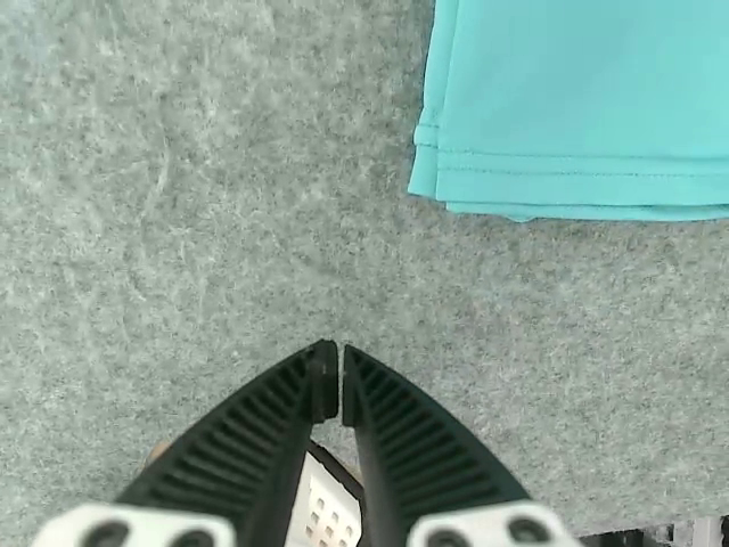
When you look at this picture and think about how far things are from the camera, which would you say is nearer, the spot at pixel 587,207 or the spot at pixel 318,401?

The spot at pixel 318,401

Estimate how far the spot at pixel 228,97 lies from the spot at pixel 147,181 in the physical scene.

~50 mm

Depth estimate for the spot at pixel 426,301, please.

~240 mm

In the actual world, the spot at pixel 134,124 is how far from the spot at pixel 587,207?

~184 mm

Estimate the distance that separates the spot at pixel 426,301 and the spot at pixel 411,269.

~17 mm

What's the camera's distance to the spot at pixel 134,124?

~211 mm

